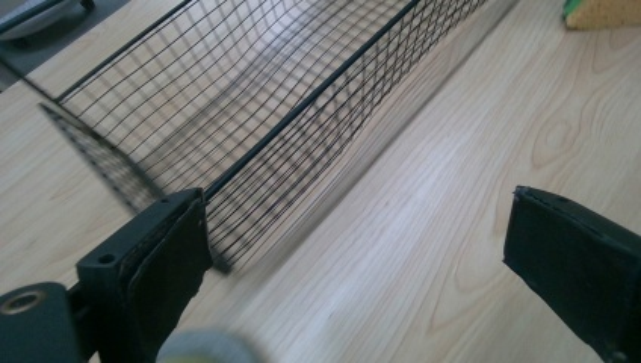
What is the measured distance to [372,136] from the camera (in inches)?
9.85

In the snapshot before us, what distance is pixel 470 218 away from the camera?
0.689 ft

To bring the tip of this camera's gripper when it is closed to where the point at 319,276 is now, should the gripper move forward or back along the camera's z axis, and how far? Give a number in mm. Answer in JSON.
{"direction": "forward", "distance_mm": 96}

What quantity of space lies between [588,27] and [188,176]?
341 millimetres

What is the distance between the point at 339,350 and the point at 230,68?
0.255 meters

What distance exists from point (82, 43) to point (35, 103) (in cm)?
8.9

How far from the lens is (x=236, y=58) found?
314 mm

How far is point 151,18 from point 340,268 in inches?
14.04

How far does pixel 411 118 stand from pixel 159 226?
0.714 ft

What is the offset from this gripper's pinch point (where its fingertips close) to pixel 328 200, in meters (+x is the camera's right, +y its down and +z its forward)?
(-0.004, 0.006, 0.119)

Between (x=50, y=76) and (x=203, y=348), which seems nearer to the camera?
(x=203, y=348)

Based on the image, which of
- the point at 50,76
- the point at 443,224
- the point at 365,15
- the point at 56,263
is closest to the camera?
the point at 443,224

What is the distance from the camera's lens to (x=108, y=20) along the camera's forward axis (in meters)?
0.386

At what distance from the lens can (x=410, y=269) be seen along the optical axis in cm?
20.2

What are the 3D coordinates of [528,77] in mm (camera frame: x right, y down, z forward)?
(160, -80, 251)

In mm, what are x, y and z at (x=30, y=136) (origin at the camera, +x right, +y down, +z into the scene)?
(-284, -44, 319)

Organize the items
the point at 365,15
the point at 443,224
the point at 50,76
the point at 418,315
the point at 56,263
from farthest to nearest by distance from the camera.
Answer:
1. the point at 50,76
2. the point at 365,15
3. the point at 56,263
4. the point at 443,224
5. the point at 418,315

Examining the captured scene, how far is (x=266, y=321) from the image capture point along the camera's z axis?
202 millimetres

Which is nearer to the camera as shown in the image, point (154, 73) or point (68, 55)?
point (154, 73)

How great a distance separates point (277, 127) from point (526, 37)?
23.9 centimetres

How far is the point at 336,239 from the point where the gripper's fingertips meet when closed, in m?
0.110

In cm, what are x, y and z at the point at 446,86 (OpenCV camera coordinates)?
(10.0, -7.5, 26.0)

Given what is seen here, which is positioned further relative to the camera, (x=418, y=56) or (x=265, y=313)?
(x=418, y=56)

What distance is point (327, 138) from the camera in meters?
0.255

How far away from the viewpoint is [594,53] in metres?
0.250

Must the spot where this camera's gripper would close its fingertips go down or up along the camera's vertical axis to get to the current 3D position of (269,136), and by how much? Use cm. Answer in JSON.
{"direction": "up", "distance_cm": 2.9}

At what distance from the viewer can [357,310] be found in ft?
0.645
